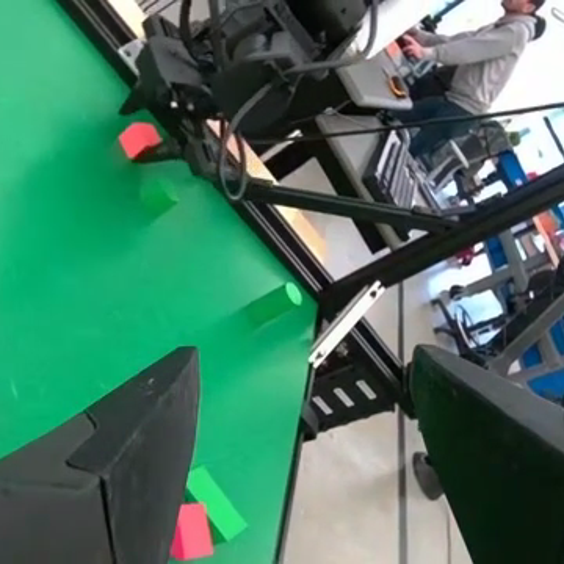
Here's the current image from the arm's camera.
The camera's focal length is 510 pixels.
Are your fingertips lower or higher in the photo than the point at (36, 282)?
lower
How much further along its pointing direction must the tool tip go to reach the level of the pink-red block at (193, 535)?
about 200 millimeters
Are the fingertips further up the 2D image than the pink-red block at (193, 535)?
yes
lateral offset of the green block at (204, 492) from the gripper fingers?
left 53 millimeters
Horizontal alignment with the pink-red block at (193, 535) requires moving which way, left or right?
left
